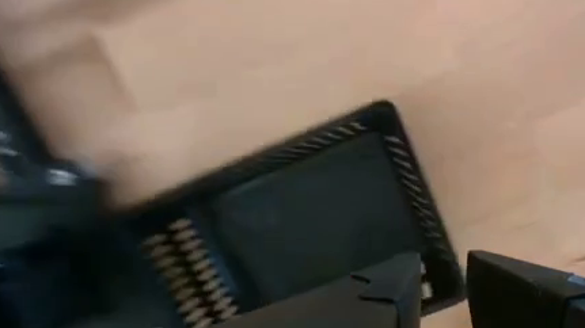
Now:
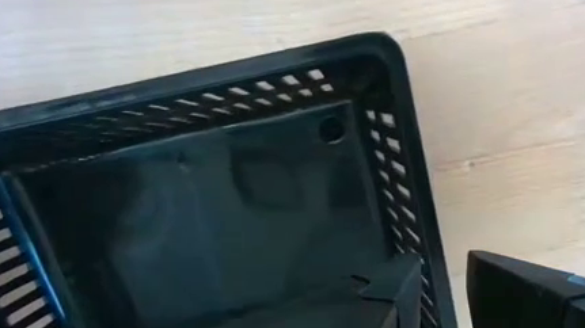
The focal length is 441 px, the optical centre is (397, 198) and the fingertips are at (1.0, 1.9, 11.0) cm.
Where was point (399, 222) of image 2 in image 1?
[419, 209]
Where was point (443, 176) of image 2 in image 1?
[439, 168]
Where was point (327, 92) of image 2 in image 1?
[363, 130]
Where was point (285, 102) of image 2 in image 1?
[338, 140]
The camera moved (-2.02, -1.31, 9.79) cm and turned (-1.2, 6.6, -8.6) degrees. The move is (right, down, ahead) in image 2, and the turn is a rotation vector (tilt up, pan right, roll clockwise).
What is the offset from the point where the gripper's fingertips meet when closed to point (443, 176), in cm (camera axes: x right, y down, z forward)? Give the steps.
Same point in image 1: (439, 168)
Lens distortion: small
Corrected for the turn = (439, 168) rotated by (1.2, -6.6, 8.6) degrees = (393, 162)
Parallax in x = 393 − 443 = -50 px
Pixels from centre = 393 − 397 = -4 px
Depth = (focal length × move right − pixels from centre × move ahead) / parallax = (441 × (-2.02) − (-4) × 9.79) / (-50) = (-890.82 − (-39.16)) / (-50) = -851.66 / (-50) = 17.0 cm
Right of the camera = (x − centre x) × depth / focal length = (443 − 397) × 17.0 / 441 = 1.8 cm
Down from the camera = (y − centre y) × depth / focal length = (176 − 198) × 17.0 / 441 = -0.8 cm
From the fingertips = (right, down, depth) − fingertips = (1.8, -0.8, 17.0) − (1.0, 1.9, 11.0) = (0.8, -2.7, 6.0) cm
Between the fingers? no
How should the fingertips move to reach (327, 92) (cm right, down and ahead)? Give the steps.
Same point in image 1: (363, 130)
Lens distortion: small
Corrected for the turn = (363, 130) rotated by (1.2, -6.6, 8.6) degrees = (323, 111)
Parallax in y = 111 − 92 = 19 px
Pixels from centre = 111 − 198 = -87 px
Depth = (focal length × move down − pixels from centre × move ahead) / parallax = (441 × (-1.31) − (-87) × 9.79) / 19 = (-577.71 − (-851.73)) / 19 = 274.02 / 19 = 14.4 cm
Right of the camera = (x − centre x) × depth / focal length = (327 − 397) × 14.4 / 441 = -2.3 cm
Down from the camera = (y − centre y) × depth / focal length = (92 − 198) × 14.4 / 441 = -3.5 cm
From the fingertips = (right, down, depth) − fingertips = (-2.3, -3.5, 14.4) − (1.0, 1.9, 11.0) = (-3.3, -5.4, 3.4) cm
Between the fingers? no
